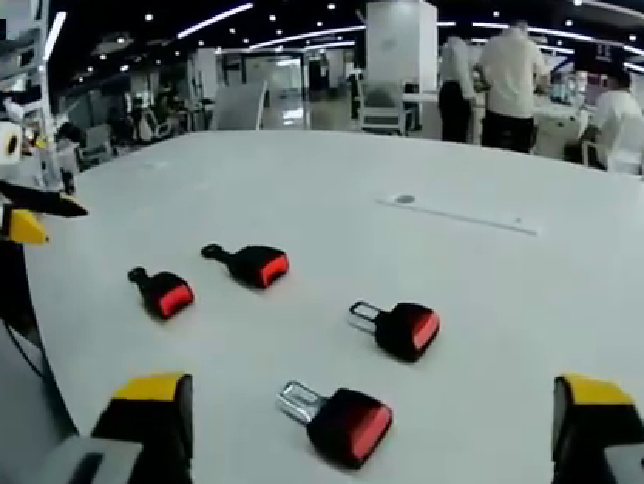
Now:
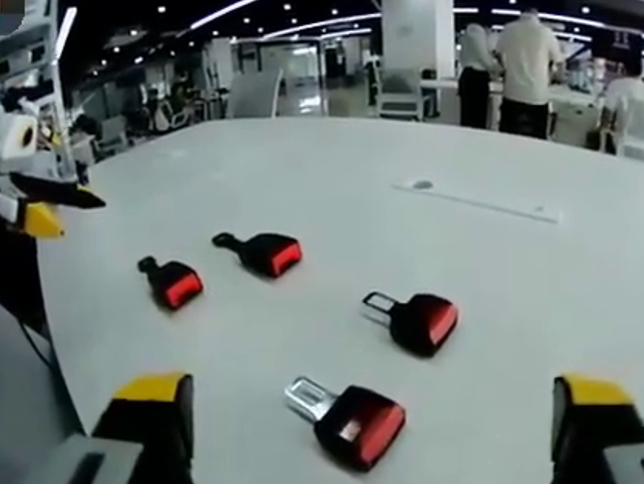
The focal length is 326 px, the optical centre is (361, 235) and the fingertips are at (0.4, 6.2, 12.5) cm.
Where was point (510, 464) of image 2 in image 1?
[495, 462]
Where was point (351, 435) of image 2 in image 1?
[342, 436]
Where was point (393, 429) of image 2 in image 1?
[380, 429]
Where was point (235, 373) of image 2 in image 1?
[227, 379]
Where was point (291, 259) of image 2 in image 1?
[278, 270]
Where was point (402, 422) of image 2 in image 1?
[389, 423]
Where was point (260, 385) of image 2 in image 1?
[252, 390]
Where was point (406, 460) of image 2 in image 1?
[395, 460]
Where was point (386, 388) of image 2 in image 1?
[374, 391]
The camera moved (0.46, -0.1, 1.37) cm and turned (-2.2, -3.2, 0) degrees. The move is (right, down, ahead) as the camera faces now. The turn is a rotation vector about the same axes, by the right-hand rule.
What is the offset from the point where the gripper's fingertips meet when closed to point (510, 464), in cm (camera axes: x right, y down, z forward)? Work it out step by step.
Same point in image 1: (495, 462)
Lens distortion: too large to triangulate
Depth by eye ≈ 16.3 cm
Right of the camera ≈ 10.1 cm
Down from the camera ≈ 15.5 cm
From the fingertips = (right, down, depth) − fingertips = (10.1, 15.5, 16.3) − (0.4, 6.2, 12.5) = (9.7, 9.3, 3.8) cm
Between the fingers? no
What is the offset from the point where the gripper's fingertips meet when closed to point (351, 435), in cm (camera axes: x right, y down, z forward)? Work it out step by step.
Same point in image 1: (342, 436)
Lens distortion: large, but it mostly cancels out here
Without the rotation = (342, 436) rotated by (2.2, 3.2, 0) degrees = (360, 419)
Parallax in y = 419 − 435 = -16 px
Pixels from centre = 419 − 235 = 184 px
Depth = (focal length × move down − pixels from centre × move ahead) / parallax = (326 × (-0.1) − 184 × 1.37) / (-16) = (-32.6 − 252.08) / (-16) = -284.68 / (-16) = 17.8 cm
Right of the camera ≈ -0.6 cm
Down from the camera ≈ 12.6 cm
From the fingertips = (right, down, depth) − fingertips = (-0.6, 12.6, 17.8) − (0.4, 6.2, 12.5) = (-1.0, 6.4, 5.3) cm
Between the fingers? no
